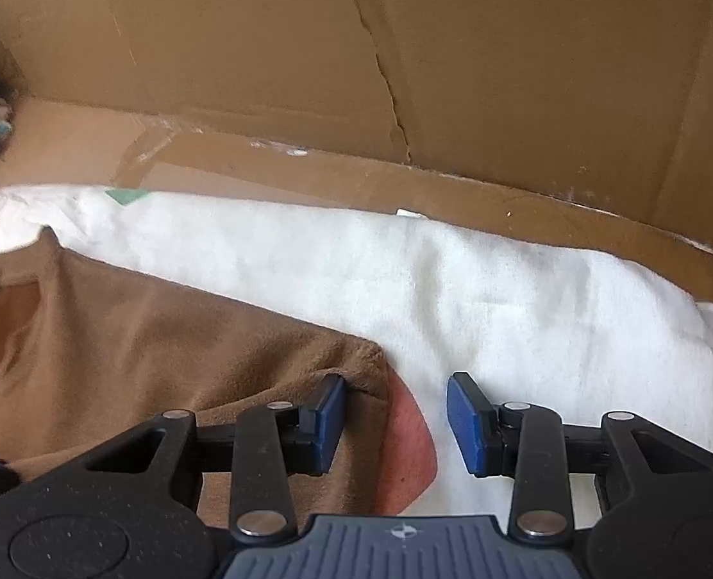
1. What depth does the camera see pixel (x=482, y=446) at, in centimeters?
In camera coordinates, pixel (x=482, y=446) has a depth of 9.7 cm.
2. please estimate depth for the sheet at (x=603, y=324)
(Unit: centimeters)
The z-distance from the camera to the sheet at (x=603, y=324) is 14.6 cm.
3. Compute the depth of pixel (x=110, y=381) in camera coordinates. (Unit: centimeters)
The camera is separated from pixel (x=110, y=381) by 19.3 cm.
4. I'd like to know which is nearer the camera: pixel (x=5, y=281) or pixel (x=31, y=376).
Comparing pixel (x=5, y=281) with pixel (x=31, y=376), the nearer to the camera is pixel (x=31, y=376).
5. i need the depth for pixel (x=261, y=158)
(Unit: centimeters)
Looking through the camera, pixel (x=261, y=158) is about 26.3 cm away.
